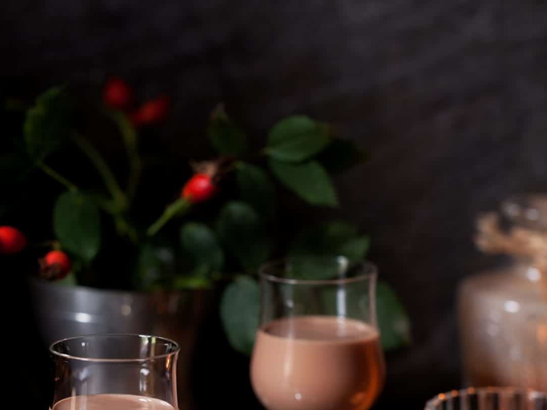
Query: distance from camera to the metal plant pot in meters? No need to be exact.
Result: approx. 0.85 m
